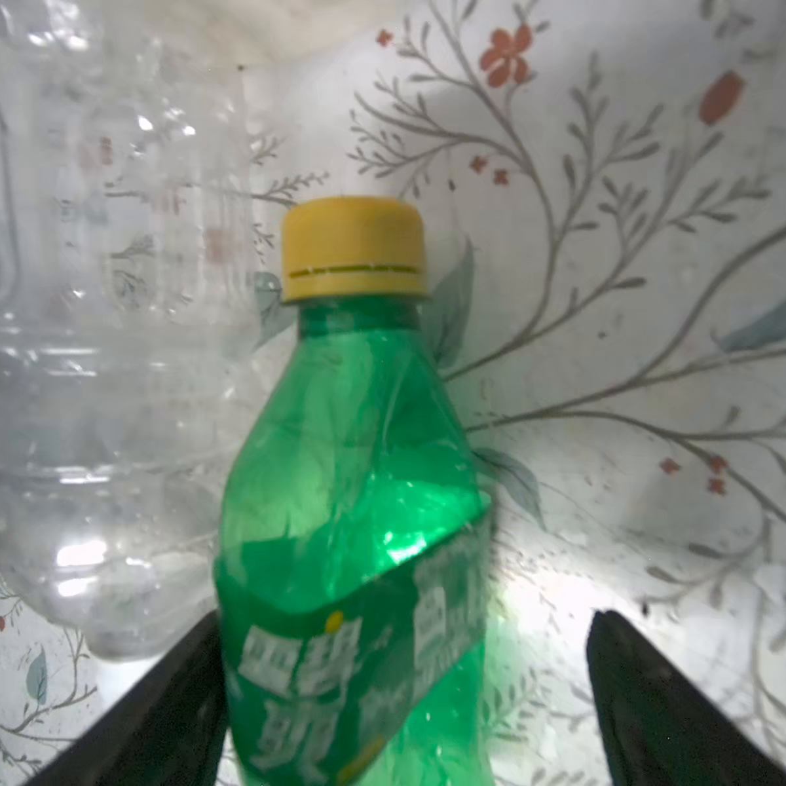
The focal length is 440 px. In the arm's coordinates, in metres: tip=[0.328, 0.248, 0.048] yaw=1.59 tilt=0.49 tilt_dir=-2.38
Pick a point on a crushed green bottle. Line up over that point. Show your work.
Crushed green bottle: pixel (343, 713)
Where the gripper would land: (410, 635)
Gap right in the picture ≈ -0.003 m
Gap up in the picture ≈ 0.001 m
Picture right, in the arm's axes = (cos(yaw), sin(yaw)) = (cos(1.59), sin(1.59)) = (-0.019, 1.000)
Picture up, in the arm's axes = (-sin(yaw), cos(yaw)) = (-1.000, -0.019)
Move = gap right × picture right + gap up × picture up = -0.003 × (-0.019, 1.000) + 0.001 × (-1.000, -0.019) = (-0.001, -0.003) m
New position = tip + move = (0.328, 0.248) + (-0.001, -0.003) = (0.327, 0.245) m
Distance to move = √((-0.001)² + (-0.003)²) = 0.003 m
Lined up before the move (within 0.02 m)? 0.003 < 0.02, so yes
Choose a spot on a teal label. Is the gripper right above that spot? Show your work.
Teal label: pixel (335, 669)
Where the gripper would land: (410, 635)
Gap right in the picture ≈ -0.004 m
Gap up in the picture ≈ 0.009 m, ignoring height (the point only appears below the landing spot because of the viewpoint)
Picture right, in the arm's axes = (cos(yaw), sin(yaw)) = (cos(1.59), sin(1.59)) = (-0.019, 1.000)
Picture up, in the arm's axes = (-sin(yaw), cos(yaw)) = (-1.000, -0.019)
Move = gap right × picture right + gap up × picture up = -0.004 × (-0.019, 1.000) + 0.009 × (-1.000, -0.019) = (-0.009, -0.004) m
New position = tip + move = (0.328, 0.248) + (-0.009, -0.004) = (0.319, 0.244) m
Distance to move = √((-0.009)² + (-0.004)²) = 0.010 m
Lined up (within 0.02 m)? 0.010 < 0.02, so yes
